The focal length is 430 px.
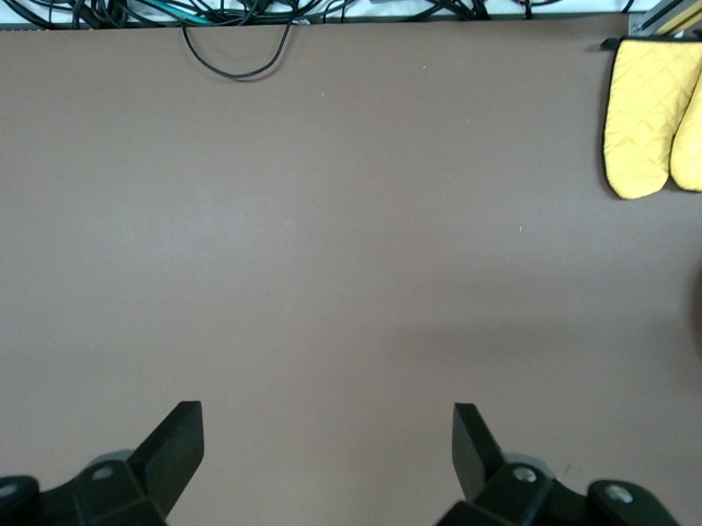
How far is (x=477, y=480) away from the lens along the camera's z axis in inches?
4.63

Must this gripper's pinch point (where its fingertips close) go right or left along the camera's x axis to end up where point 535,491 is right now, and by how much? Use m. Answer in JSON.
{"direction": "right", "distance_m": 0.052}

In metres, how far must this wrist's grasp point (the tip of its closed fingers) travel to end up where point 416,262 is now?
0.485

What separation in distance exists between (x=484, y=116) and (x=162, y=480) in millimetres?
633

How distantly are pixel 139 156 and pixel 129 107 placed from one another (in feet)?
0.237

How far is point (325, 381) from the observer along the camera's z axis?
0.638 meters

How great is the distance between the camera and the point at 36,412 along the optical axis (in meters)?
0.634

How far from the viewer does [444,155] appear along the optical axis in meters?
0.629

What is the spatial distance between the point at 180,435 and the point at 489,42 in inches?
26.60

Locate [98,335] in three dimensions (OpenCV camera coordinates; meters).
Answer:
(-0.384, 0.102, 0.632)

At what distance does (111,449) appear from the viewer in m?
0.638

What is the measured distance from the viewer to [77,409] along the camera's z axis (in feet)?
2.084

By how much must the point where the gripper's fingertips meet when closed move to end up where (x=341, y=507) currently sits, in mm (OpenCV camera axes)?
(-9, 305, 482)

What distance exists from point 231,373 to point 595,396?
1.816 feet

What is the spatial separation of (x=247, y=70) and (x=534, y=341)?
58.9 cm

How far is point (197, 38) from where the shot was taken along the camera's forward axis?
619 millimetres

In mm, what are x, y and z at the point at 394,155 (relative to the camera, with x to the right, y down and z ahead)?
(59, -167, 628)

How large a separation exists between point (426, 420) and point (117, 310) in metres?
0.491

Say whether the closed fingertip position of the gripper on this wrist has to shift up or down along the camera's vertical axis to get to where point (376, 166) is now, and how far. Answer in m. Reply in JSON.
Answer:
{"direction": "up", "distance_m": 0.213}

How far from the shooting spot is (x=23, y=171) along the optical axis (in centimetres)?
62.2

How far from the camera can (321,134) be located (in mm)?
626

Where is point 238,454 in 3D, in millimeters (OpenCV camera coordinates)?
(-176, 283, 641)
